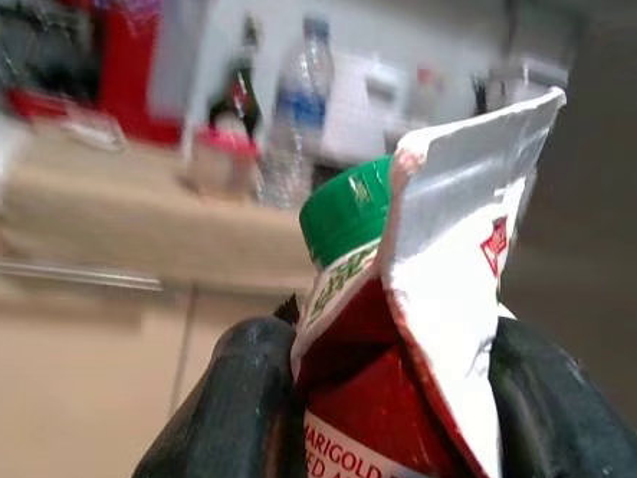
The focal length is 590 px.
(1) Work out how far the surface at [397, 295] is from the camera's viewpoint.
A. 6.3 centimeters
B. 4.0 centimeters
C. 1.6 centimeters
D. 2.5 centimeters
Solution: A.
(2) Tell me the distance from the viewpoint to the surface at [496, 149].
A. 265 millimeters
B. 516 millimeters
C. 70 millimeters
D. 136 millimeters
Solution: C.
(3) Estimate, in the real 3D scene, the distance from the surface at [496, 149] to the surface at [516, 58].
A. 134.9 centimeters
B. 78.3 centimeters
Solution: A.
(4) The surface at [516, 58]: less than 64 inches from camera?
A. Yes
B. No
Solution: A.
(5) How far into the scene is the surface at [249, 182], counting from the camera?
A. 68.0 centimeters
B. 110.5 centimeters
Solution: A.
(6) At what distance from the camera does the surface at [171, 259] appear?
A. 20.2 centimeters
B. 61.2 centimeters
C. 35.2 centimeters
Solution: B.
